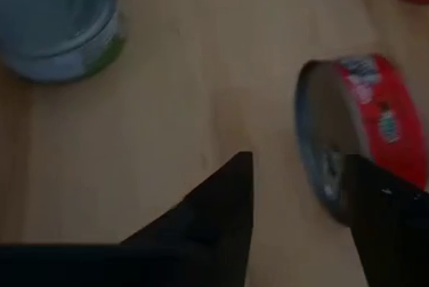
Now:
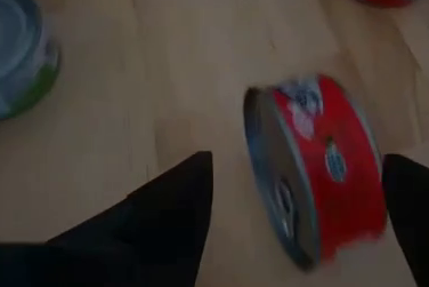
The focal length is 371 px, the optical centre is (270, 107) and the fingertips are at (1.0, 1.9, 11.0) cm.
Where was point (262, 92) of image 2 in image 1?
[322, 63]
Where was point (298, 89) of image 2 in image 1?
[357, 63]
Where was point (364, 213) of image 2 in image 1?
[410, 173]
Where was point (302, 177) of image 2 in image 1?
[359, 137]
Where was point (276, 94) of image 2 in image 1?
[336, 66]
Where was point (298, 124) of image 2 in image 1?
[358, 90]
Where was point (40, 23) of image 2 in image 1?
out of view
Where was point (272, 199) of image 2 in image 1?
[318, 165]
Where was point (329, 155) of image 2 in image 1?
[384, 119]
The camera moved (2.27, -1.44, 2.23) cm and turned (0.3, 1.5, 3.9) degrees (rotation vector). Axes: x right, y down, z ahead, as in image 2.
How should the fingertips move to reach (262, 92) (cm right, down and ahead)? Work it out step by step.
In image 1: (322, 63)
Lens distortion: small
Without the rotation = (322, 63) rotated by (-0.3, -1.5, -3.9) degrees = (309, 62)
Parallax in x = 309 - 262 = 47 px
Pixels from centre = 309 - 270 = 39 px
Depth = (focal length * move right - pixels from centre * move ahead) / parallax = (371 * 2.27 - 39 * 2.23) / 47 = (842.17 - 86.97) / 47 = 755.2 / 47 = 16.1 cm
Right of the camera = (x - centre x) * depth / focal length = (262 - 270) * 16.1 / 371 = -0.3 cm
Down from the camera = (y - centre y) * depth / focal length = (92 - 107) * 16.1 / 371 = -0.7 cm
From the fingertips = (right, down, depth) - fingertips = (-0.3, -0.7, 16.1) - (1.0, 1.9, 11.0) = (-1.3, -2.6, 5.1) cm
Between the fingers? no
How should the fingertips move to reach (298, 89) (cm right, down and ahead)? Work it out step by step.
In image 1: (357, 63)
Lens distortion: small
Without the rotation = (357, 63) rotated by (-0.3, -1.5, -3.9) degrees = (344, 60)
Parallax in x = 344 - 298 = 46 px
Pixels from centre = 344 - 270 = 74 px
Depth = (focal length * move right - pixels from centre * move ahead) / parallax = (371 * 2.27 - 74 * 2.23) / 46 = (842.17 - 165.02) / 46 = 677.15 / 46 = 14.7 cm
Right of the camera = (x - centre x) * depth / focal length = (298 - 270) * 14.7 / 371 = 1.1 cm
Down from the camera = (y - centre y) * depth / focal length = (89 - 107) * 14.7 / 371 = -0.7 cm
From the fingertips = (right, down, depth) - fingertips = (1.1, -0.7, 14.7) - (1.0, 1.9, 11.0) = (0.1, -2.6, 3.7) cm
Between the fingers? no
